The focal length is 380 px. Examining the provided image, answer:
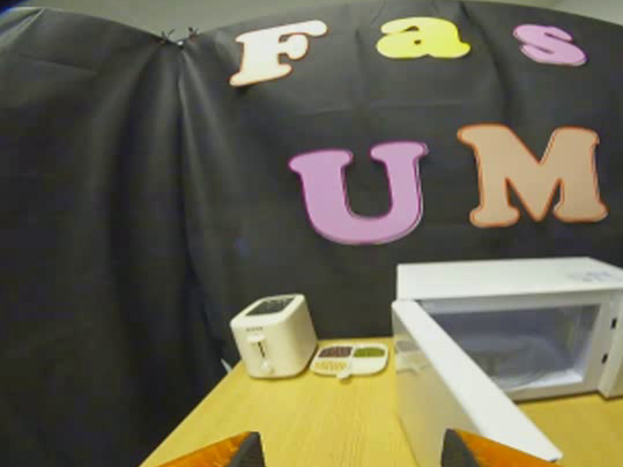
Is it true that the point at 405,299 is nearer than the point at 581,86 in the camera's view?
Yes

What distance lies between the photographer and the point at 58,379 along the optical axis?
22.09 inches

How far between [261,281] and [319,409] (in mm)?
409

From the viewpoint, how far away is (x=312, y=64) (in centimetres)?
80.6

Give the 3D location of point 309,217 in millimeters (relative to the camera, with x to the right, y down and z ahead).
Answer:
(-6, -41, 843)

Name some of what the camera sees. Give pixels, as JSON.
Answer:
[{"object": "microwave", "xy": [538, 323]}]

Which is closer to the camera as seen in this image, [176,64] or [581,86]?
[581,86]

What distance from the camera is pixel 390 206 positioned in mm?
798

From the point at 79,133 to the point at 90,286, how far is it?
0.373m

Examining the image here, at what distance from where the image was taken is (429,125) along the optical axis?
0.760m

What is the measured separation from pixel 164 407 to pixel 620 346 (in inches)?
38.30

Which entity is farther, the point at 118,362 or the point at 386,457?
the point at 118,362

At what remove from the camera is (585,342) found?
0.429 meters

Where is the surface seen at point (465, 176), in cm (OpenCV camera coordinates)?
(32.7, -15.3, 75.0)

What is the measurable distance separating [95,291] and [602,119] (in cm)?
123.6

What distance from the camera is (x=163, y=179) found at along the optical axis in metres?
0.868

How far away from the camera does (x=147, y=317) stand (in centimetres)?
79.0

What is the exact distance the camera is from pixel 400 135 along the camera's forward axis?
777mm
